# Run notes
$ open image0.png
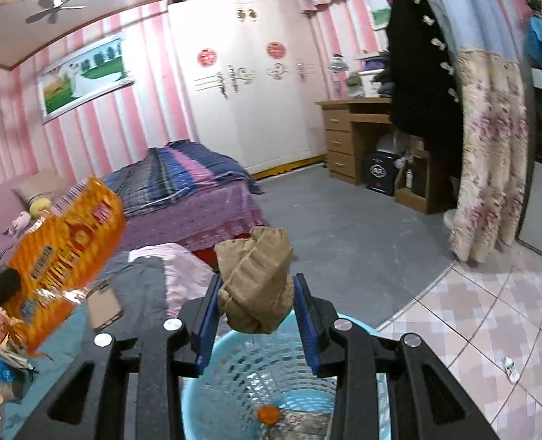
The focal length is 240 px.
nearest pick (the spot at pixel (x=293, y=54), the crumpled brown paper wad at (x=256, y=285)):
crumpled brown paper wad at (x=256, y=285)
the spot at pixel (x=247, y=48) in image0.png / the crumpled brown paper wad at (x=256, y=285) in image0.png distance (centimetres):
261
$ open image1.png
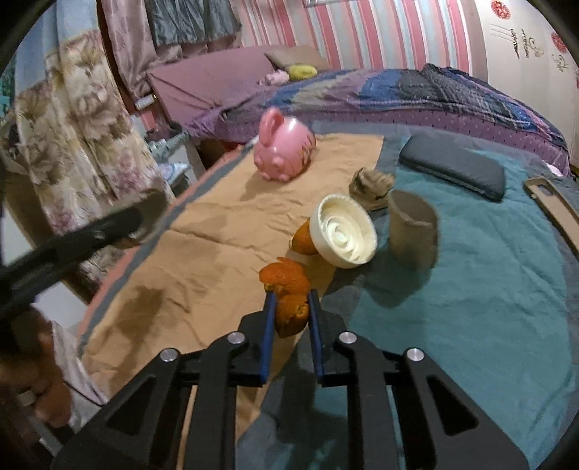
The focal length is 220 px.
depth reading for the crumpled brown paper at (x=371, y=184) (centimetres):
20
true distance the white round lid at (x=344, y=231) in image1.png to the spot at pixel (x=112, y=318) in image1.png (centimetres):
26
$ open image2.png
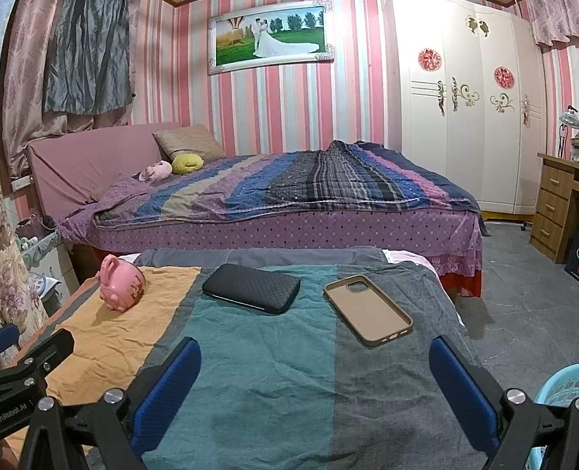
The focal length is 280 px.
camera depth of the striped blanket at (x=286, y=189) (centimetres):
107
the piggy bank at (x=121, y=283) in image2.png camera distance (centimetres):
41
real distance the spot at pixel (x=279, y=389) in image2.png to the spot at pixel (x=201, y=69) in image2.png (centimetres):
326
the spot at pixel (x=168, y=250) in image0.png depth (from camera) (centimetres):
57
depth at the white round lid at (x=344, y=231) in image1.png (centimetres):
18
